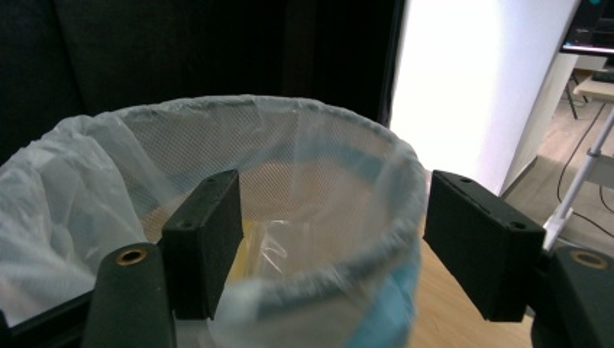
What is the depth value of point <103, 122> (millimeters)? Just the number.
232
What is the depth value of point <529, 76> (millimeters)? Just the number.
1400
What is the depth value of point <506, 97> (millimeters)? Just the number.
1484
What is the depth value of point <164, 71> (millimeters)? Just the number.
1220
What is the depth value of point <238, 150> (millimeters)? Just the number.
310
What is the depth value of point <90, 60> (millimeters)? Just the number.
1074
distance camera point <257, 183>
Report lengths in millimeters. Just the number.
326
Estimate the distance that separates point <238, 150> and point <506, 97>. Report lengths in millimeters. Just the number.
1588
